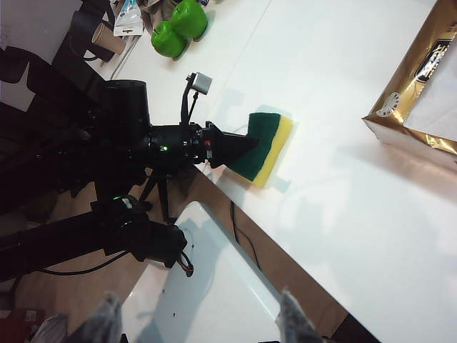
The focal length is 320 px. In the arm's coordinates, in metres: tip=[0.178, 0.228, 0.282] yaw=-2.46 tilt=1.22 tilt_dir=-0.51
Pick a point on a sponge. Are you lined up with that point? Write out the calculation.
Sponge: pixel (263, 146)
Where the gripper would land if lowered straight down: (452, 336)
Gap right in the image ≈ -0.171 m
Gap up in the image ≈ 0.247 m
Image right, in the arm's axes = (cos(yaw), sin(yaw)) = (cos(-2.46), sin(-2.46)) = (-0.777, -0.630)
Image up, in the arm's axes = (-sin(yaw), cos(yaw)) = (0.630, -0.777)
Move = gap right × image right + gap up × image up = -0.171 × (-0.777, -0.630) + 0.247 × (0.630, -0.777) = (0.288, -0.084) m
Target = tip + move = (0.178, 0.228) + (0.288, -0.084) = (0.466, 0.144) m
Length of the move = √(0.288² + (-0.084)²) = 0.300 m
Lined up (within 0.02 m)? 0.300 ≥ 0.02, so no
